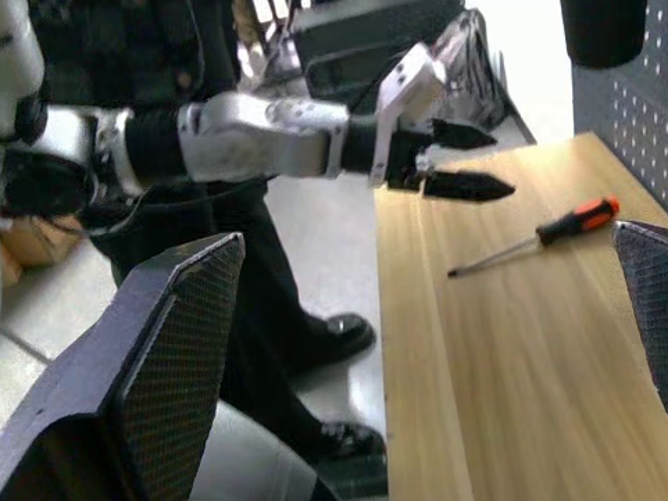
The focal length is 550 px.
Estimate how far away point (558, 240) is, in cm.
53.3
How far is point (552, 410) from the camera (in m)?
0.382
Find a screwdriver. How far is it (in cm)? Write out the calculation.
Pixel: (589, 217)
Endpoints: (448, 277), (618, 204)
Span in pixels = √((618 - 448)² + (277 - 204)²) = 185 px
Physical span ≈ 18.2 cm
Depth = focal length · physical span / span in pixels = 550 · 18.2 / 185 = 54.1 cm
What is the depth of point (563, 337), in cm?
43.3
